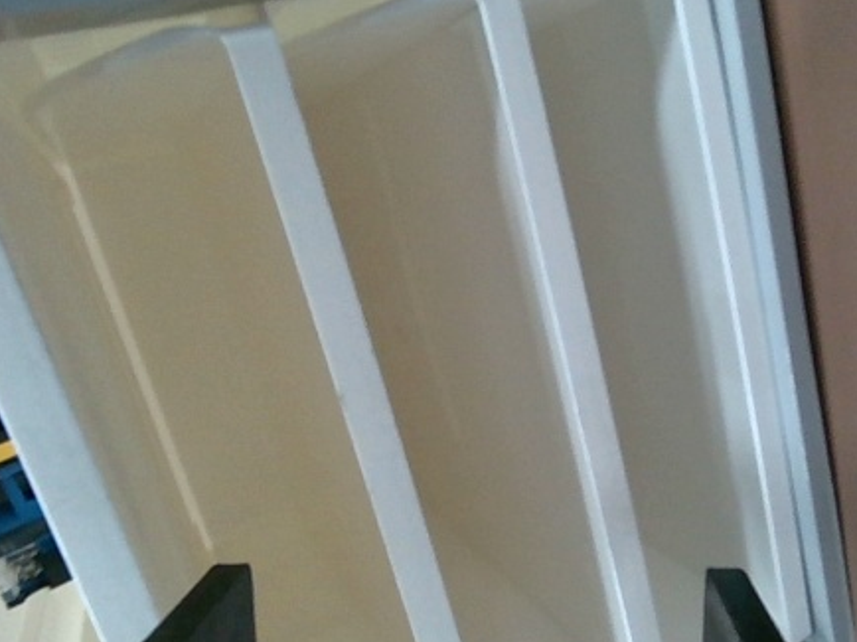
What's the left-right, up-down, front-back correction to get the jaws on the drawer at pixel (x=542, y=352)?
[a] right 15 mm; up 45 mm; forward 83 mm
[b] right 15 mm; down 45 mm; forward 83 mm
[a]
